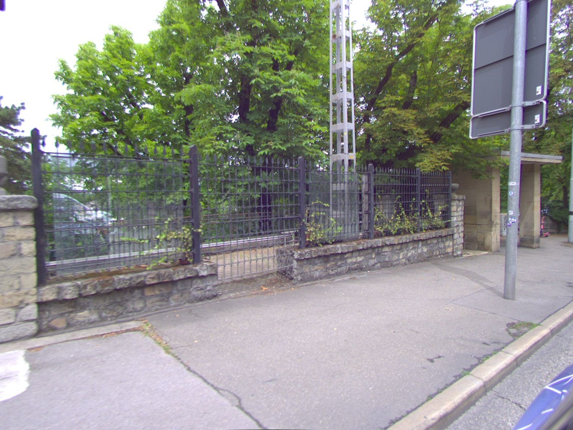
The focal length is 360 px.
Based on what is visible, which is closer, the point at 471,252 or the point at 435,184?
the point at 471,252

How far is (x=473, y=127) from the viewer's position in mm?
6712

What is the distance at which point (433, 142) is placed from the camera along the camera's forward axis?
11.1 m

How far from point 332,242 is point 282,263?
1.10 m

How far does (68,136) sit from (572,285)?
13977 mm

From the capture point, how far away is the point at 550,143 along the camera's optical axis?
21001 mm

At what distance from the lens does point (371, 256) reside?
24.5 feet

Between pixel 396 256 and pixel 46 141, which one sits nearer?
pixel 46 141

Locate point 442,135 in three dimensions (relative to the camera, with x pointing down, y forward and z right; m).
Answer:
(-2.40, 11.35, 4.89)

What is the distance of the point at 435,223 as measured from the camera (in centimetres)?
964

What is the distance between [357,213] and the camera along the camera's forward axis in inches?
290

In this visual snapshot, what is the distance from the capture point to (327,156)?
1010 cm

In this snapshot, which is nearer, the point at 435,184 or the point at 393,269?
the point at 393,269

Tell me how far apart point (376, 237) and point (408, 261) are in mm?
1343

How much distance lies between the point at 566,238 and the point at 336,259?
16669 millimetres

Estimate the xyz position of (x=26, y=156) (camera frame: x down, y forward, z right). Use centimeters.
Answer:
(-438, 2662, -2009)

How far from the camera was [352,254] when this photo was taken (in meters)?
7.06

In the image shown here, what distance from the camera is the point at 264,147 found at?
9.13 meters

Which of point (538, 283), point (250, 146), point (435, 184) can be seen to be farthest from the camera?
point (435, 184)

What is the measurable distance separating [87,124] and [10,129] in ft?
64.2

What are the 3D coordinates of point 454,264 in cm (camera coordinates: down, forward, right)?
(116, 876, 403)

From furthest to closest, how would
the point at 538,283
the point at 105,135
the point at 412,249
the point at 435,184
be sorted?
the point at 435,184, the point at 105,135, the point at 412,249, the point at 538,283

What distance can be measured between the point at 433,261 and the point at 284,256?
4835 mm
